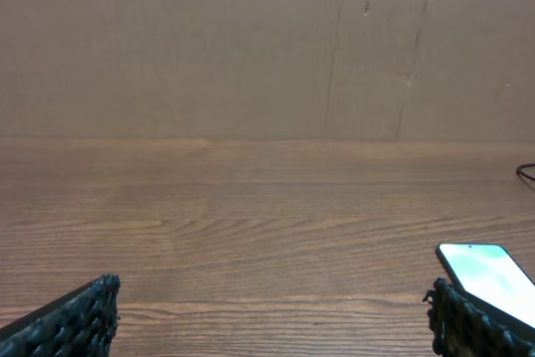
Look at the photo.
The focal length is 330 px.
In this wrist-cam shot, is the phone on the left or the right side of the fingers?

From the hand's current position, the phone is to the right.

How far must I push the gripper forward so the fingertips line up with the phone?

The axial distance from the jaws to the phone is 184 mm.

